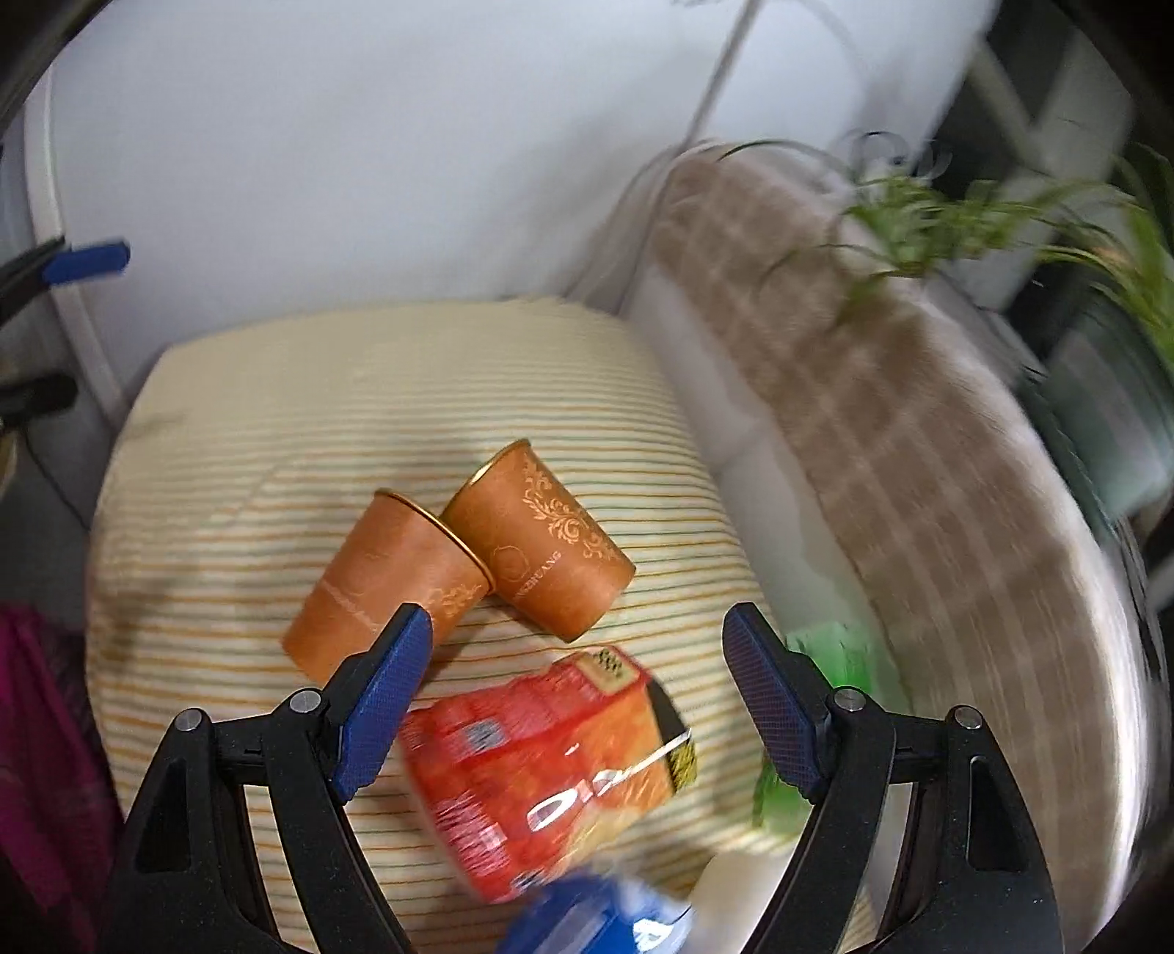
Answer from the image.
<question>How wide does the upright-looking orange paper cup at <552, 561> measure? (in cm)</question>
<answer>5 centimeters</answer>
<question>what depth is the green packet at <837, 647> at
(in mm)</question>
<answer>206 millimeters</answer>
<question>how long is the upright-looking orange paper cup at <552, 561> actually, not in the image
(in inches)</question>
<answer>3 inches</answer>
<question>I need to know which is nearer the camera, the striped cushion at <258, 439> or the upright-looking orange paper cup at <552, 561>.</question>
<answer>the upright-looking orange paper cup</answer>
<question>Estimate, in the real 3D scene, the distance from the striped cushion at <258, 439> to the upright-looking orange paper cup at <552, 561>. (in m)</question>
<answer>0.21 meters</answer>
